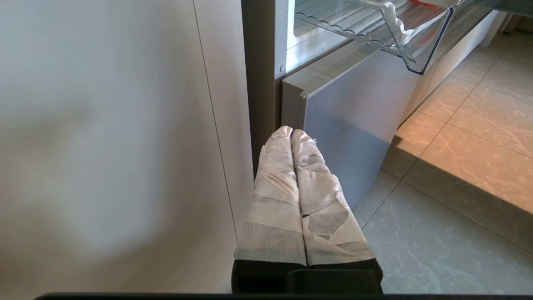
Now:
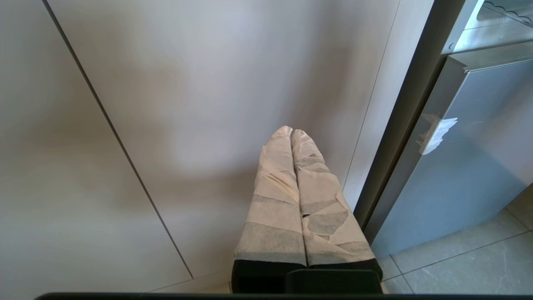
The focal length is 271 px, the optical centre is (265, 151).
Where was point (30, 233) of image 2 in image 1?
out of view
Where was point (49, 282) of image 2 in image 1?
out of view
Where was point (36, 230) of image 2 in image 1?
out of view
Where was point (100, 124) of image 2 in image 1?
out of view
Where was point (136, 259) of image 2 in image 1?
out of view
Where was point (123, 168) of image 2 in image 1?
out of view
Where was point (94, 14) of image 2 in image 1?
out of view
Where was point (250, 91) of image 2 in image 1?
[131, 162]
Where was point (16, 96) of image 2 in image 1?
out of view
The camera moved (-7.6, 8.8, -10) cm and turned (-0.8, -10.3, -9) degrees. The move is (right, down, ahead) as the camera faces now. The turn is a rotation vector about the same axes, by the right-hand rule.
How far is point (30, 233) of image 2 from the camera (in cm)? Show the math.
Same point in image 1: out of view, so can't triangulate
Estimated depth: about 55.4 cm
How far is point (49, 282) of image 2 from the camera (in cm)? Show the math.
Same point in image 1: out of view, so can't triangulate
Estimated depth: about 70.8 cm
